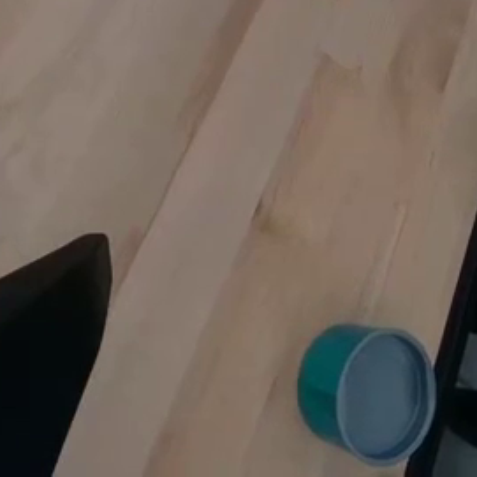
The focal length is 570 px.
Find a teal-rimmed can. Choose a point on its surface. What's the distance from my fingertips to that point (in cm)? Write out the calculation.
Where the fingertips would meet: at (312, 265), depth: about 11.0 cm
Teal-rimmed can: at (366, 379), depth: about 28.3 cm
Forward = object depth - fingertip depth = 28.3 - 11.0 = 17.3 cm
Right of the fingertips: about 4.4 cm
Down from the fingertips: about 8.7 cm
Total distance = sqrt(forward^2 + right^2 + down^2) = sqrt(17.3^2 + 4.4^2 + 8.7^2) = 19.9 cm
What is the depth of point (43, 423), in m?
0.080
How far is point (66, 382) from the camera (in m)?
0.087
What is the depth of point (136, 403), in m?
0.252
